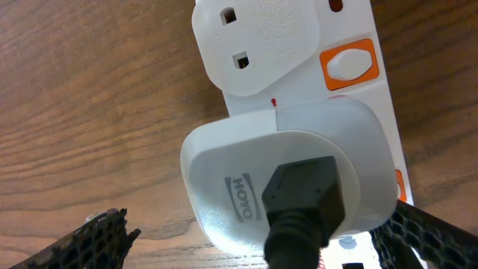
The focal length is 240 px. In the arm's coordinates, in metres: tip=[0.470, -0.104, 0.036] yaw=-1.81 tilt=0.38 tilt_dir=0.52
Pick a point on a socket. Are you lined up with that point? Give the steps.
Socket: at (381, 104)
Going straight down, the gripper lands at: (236, 222)
Gap right in the picture ≈ 0.054 m
Gap up in the picture ≈ 0.046 m
Picture right, in the arm's axes = (cos(yaw), sin(yaw)) = (cos(-1.81), sin(-1.81)) = (-0.237, -0.972)
Picture up, in the arm's axes = (-sin(yaw), cos(yaw)) = (0.972, -0.237)
Move = gap right * picture right + gap up * picture up = 0.054 * (-0.237, -0.972) + 0.046 * (0.972, -0.237) = (0.032, -0.063) m
Target = tip + move = (0.470, -0.104) + (0.032, -0.063) = (0.502, -0.167) m
Length of the move = sqrt(0.032^2 + (-0.063)^2) = 0.071 m
Lined up (within 0.02 m)? 0.071 >= 0.02, so no
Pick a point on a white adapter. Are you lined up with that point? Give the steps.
White adapter: at (223, 172)
Going straight down, the gripper lands at: (236, 222)
Gap right in the picture ≈ 0.000 m
Gap up in the picture ≈ 0.025 m
Picture right, in the arm's axes = (cos(yaw), sin(yaw)) = (cos(-1.81), sin(-1.81)) = (-0.237, -0.972)
Picture up, in the arm's axes = (-sin(yaw), cos(yaw)) = (0.972, -0.237)
Move = gap right * picture right + gap up * picture up = 0.000 * (-0.237, -0.972) + 0.025 * (0.972, -0.237) = (0.024, -0.006) m
Target = tip + move = (0.470, -0.104) + (0.024, -0.006) = (0.494, -0.110) m
Length of the move = sqrt(0.024^2 + (-0.006)^2) = 0.025 m
Lined up (within 0.02 m)? 0.025 >= 0.02, so no
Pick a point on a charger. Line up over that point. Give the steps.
Charger: at (299, 198)
Going straight down, the gripper lands at: (236, 222)
Gap right in the picture ≈ 0.025 m
Gap up in the picture ≈ 0.030 m
Picture right, in the arm's axes = (cos(yaw), sin(yaw)) = (cos(-1.81), sin(-1.81)) = (-0.237, -0.972)
Picture up, in the arm's axes = (-sin(yaw), cos(yaw)) = (0.972, -0.237)
Move = gap right * picture right + gap up * picture up = 0.025 * (-0.237, -0.972) + 0.030 * (0.972, -0.237) = (0.023, -0.031) m
Target = tip + move = (0.470, -0.104) + (0.023, -0.031) = (0.493, -0.135) m
Length of the move = sqrt(0.023^2 + (-0.031)^2) = 0.039 m
Lined up to begin with (within 0.02 m)? 0.039 >= 0.02, so no
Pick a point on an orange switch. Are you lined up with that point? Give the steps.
Orange switch: at (349, 63)
Going straight down, the gripper lands at: (236, 222)
Gap right in the picture ≈ 0.040 m
Gap up in the picture ≈ 0.061 m
Picture right, in the arm's axes = (cos(yaw), sin(yaw)) = (cos(-1.81), sin(-1.81)) = (-0.237, -0.972)
Picture up, in the arm's axes = (-sin(yaw), cos(yaw)) = (0.972, -0.237)
Move = gap right * picture right + gap up * picture up = 0.040 * (-0.237, -0.972) + 0.061 * (0.972, -0.237) = (0.050, -0.053) m
Target = tip + move = (0.470, -0.104) + (0.050, -0.053) = (0.520, -0.157) m
Length of the move = sqrt(0.050^2 + (-0.053)^2) = 0.073 m
Lined up (within 0.02 m)? 0.073 >= 0.02, so no
